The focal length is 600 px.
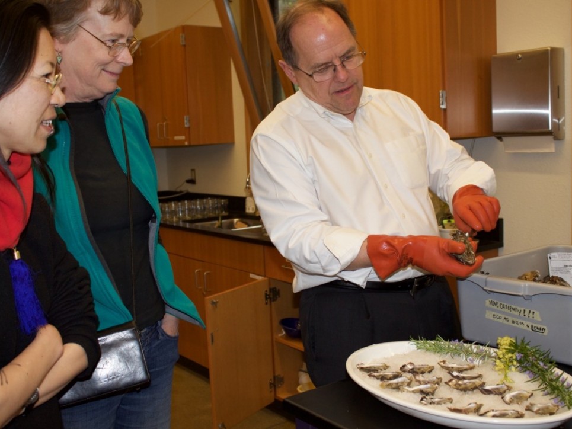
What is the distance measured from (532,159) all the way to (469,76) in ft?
1.36

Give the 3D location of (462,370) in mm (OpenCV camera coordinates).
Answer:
(328, 289, 1110)

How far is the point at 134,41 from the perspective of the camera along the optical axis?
4.57ft

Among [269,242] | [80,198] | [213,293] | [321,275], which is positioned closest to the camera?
[80,198]

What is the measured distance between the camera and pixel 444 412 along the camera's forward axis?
2.99 ft

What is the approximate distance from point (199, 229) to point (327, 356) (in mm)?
1972

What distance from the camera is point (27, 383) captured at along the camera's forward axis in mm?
909

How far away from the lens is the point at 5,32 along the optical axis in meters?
0.91

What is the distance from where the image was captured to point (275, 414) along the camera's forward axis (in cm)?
304

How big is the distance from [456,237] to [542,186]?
1.21 metres

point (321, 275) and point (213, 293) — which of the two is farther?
point (213, 293)

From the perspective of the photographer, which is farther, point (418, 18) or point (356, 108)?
point (418, 18)

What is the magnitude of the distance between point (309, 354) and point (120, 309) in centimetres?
53

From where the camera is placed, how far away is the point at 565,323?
1161mm

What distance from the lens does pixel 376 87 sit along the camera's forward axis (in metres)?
2.60

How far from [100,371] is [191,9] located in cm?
358

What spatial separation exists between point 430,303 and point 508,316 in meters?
0.30

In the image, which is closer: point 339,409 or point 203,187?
point 339,409

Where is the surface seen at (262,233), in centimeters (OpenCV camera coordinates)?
(-12, 10, 314)

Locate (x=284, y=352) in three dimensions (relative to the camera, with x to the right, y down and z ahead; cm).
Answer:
(-1, 67, 291)

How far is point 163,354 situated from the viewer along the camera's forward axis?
1.45 metres

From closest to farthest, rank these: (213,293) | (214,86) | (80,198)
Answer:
(80,198)
(213,293)
(214,86)

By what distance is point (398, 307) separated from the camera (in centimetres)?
150
